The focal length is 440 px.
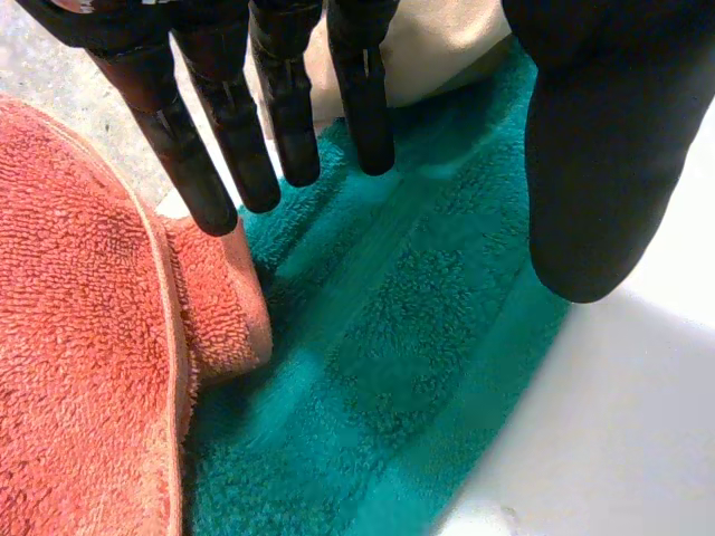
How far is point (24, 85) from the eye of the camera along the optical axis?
1.534ft

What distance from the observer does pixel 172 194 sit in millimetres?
545

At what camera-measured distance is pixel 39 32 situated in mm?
464

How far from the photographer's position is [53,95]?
481 mm
